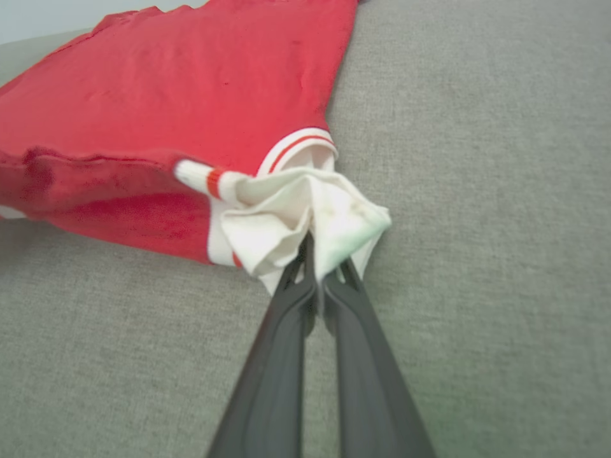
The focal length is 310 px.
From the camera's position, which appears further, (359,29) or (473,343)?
(359,29)

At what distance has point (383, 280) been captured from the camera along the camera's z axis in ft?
0.455

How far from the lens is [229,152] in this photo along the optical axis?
0.193 metres

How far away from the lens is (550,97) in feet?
0.602

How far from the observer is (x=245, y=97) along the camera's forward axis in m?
0.223

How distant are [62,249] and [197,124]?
11.2cm

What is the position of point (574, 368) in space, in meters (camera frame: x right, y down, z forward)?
(0.103, 0.053, 0.112)

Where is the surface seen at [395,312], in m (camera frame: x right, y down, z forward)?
(0.039, 0.035, 0.132)

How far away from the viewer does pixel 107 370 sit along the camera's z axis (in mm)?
142

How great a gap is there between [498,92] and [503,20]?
11.1cm

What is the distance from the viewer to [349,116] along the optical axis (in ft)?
0.640

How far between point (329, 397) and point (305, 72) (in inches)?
8.28

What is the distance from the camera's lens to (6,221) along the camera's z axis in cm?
19.7

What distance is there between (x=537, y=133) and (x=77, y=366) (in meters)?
0.267

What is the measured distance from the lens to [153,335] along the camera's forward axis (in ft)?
0.476

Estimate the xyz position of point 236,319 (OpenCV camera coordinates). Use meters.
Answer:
(-0.031, 0.041, 0.141)

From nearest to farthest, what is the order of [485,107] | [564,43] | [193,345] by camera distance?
[193,345] < [485,107] < [564,43]

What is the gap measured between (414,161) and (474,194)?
0.036 meters

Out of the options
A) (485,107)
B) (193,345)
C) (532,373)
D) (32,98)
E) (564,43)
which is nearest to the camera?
(532,373)

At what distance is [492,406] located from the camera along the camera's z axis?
111mm

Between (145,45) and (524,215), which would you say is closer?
(524,215)

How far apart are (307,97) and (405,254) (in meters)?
0.128
